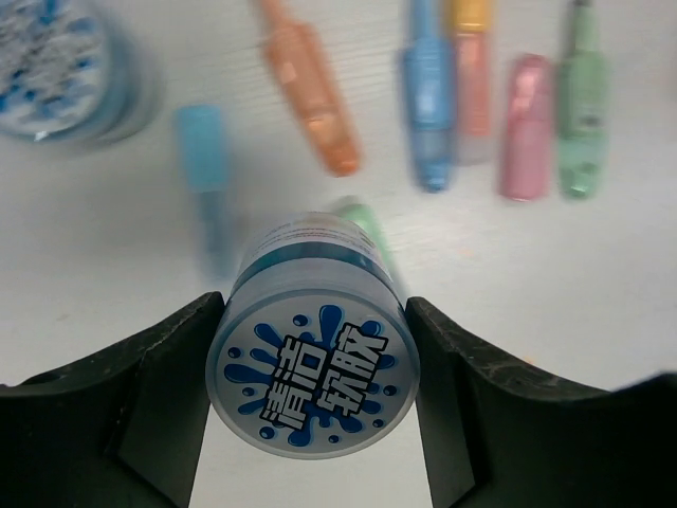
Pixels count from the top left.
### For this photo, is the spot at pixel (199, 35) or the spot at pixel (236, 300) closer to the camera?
spot at pixel (236, 300)

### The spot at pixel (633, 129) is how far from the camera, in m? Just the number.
0.267

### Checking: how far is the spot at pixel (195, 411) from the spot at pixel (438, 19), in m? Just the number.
0.233

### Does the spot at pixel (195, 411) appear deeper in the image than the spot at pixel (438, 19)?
No.

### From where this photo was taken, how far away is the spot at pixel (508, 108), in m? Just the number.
0.253

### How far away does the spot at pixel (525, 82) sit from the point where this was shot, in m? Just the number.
0.244

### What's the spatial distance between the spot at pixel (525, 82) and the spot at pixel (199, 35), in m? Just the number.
0.188

